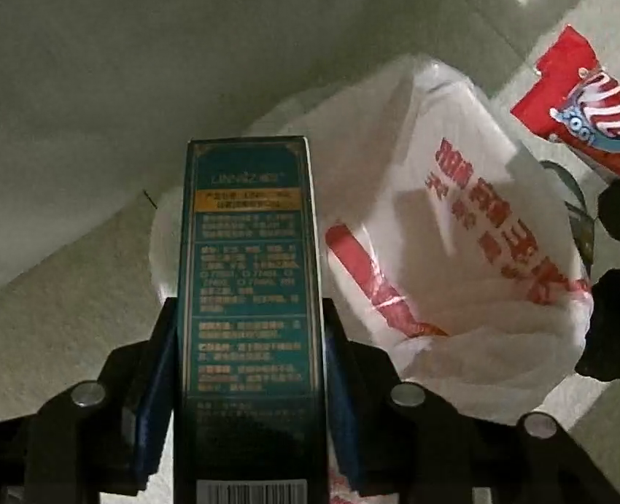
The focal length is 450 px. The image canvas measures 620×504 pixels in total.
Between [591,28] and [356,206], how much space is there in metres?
0.525

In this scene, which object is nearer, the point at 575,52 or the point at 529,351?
the point at 575,52

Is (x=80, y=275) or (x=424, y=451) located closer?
(x=424, y=451)

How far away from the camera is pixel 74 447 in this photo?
0.201 feet

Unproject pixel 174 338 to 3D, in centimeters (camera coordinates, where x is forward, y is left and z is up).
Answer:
(10.0, 3.1, -2.1)

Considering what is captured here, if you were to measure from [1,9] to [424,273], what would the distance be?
0.394m

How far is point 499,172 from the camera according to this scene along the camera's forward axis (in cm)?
27.4

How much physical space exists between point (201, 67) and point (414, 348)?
0.299 metres

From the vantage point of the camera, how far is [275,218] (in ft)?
0.373

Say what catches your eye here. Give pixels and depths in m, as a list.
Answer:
- wrapper (618, 138): 0.094 m
- dark green box (251, 291): 0.106 m

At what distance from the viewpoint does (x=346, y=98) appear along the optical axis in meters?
0.249

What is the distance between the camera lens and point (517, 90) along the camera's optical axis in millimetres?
509

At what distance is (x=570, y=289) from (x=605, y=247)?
0.333 m

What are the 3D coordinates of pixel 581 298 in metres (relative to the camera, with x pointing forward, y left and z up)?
(0.253, -0.178, -0.035)

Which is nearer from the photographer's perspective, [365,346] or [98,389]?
[98,389]

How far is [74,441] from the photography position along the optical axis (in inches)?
2.47

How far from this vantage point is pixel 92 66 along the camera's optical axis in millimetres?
116

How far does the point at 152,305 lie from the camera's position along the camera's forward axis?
43.9 cm
